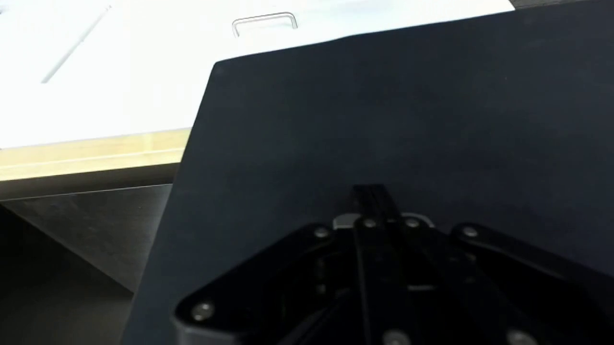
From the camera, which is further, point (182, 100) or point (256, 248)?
point (182, 100)

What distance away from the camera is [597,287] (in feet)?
0.31

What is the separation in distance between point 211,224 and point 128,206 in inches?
14.11

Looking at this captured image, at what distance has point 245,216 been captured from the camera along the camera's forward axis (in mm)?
184

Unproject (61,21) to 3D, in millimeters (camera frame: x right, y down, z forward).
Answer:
(-550, -339, 784)

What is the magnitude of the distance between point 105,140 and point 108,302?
1.317 feet

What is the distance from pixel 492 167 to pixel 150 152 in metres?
0.41

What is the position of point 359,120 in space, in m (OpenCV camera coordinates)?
(0.031, -0.032, 0.213)

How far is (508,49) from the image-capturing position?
0.23m

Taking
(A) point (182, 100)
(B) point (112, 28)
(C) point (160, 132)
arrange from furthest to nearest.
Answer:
(B) point (112, 28)
(A) point (182, 100)
(C) point (160, 132)

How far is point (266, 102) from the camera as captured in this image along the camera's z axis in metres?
0.24

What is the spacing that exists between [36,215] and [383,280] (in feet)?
1.98

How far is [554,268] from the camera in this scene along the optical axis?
10.2 centimetres

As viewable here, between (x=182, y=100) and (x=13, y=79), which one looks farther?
(x=13, y=79)

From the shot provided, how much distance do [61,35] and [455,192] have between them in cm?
86.5

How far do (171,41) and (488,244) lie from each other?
2.168ft

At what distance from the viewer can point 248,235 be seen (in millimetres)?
177

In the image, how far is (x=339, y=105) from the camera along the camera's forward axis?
22.5 centimetres

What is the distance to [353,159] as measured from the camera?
0.20m

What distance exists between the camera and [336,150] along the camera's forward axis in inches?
7.95

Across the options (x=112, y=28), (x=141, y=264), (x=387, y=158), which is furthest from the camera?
(x=112, y=28)

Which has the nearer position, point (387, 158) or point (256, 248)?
point (256, 248)

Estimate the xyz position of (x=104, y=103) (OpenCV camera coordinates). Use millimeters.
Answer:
(-314, -109, 544)
